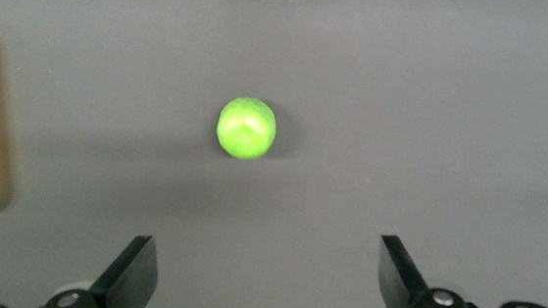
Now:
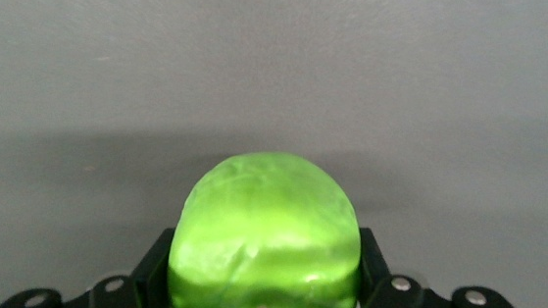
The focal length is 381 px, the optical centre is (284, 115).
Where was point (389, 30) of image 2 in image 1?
[297, 49]
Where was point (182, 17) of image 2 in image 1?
[209, 40]
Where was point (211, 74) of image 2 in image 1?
[220, 64]
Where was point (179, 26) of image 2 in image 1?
[208, 44]
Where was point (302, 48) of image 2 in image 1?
[259, 55]
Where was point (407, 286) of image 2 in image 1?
on the gripper
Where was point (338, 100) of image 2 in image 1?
[274, 78]
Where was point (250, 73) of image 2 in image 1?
[237, 64]
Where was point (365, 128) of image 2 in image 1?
[285, 91]
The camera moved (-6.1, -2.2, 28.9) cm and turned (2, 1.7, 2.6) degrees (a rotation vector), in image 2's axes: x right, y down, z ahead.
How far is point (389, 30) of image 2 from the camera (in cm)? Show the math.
In image 1: (297, 49)
Lens distortion: small
With the camera's turn undone = (297, 49) rotated by (-2, -1.7, -2.6) degrees = (283, 62)
Parallax in x = 283 − 389 = -106 px
Pixels from centre = 283 − 284 = -1 px
Depth = (focal length × move right − pixels from centre × move ahead) ÷ parallax = (381 × (-6.1) − (-1) × 28.9) ÷ (-106) = (-2324.1 − (-28.9)) ÷ (-106) = -2295.2 ÷ (-106) = 21.7 cm
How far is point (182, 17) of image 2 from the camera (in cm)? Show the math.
In image 1: (209, 40)
Lens distortion: small
With the camera's turn undone = (209, 40) rotated by (-2, -1.7, -2.6) degrees = (195, 57)
Parallax in y = 57 − 17 = 40 px
Pixels from centre = 57 − 115 = -58 px
Depth = (focal length × move down − pixels from centre × move ahead) ÷ parallax = (381 × (-2.2) − (-58) × 28.9) ÷ 40 = (-838.2 − (-1676.2)) ÷ 40 = 838 ÷ 40 = 20.9 cm
